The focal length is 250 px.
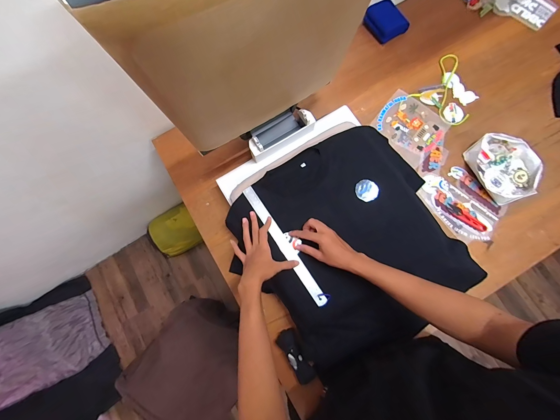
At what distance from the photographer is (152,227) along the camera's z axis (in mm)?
1286

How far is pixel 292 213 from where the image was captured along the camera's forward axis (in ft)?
2.00

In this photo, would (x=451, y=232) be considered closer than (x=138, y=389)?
Yes

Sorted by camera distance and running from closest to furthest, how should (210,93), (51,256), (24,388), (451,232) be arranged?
(210,93), (451,232), (24,388), (51,256)

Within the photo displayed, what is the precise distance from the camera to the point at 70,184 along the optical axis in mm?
1293

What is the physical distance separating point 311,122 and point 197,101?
12.43 inches

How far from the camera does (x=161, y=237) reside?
4.302ft

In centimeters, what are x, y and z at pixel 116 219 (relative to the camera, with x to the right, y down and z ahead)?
(-96.7, 5.8, 147.6)

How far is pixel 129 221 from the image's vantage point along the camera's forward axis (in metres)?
1.49

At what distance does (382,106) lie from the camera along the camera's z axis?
2.563ft

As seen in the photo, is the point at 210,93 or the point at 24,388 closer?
the point at 210,93

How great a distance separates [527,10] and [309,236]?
1.06 metres

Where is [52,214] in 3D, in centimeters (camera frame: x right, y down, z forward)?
(-121.7, 2.3, 133.3)

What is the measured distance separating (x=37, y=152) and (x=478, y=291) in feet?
5.80

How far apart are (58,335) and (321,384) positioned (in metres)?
1.57

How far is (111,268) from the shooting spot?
4.860 feet

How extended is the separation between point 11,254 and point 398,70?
6.371 feet

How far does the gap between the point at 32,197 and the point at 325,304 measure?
59.85 inches

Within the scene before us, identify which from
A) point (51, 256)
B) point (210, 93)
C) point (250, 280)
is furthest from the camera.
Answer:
point (51, 256)

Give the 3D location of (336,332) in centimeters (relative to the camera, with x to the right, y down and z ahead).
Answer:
(12.9, 28.2, 57.3)

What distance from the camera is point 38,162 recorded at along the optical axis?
45.74 inches

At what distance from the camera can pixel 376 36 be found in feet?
2.65

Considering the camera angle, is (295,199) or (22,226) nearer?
(295,199)
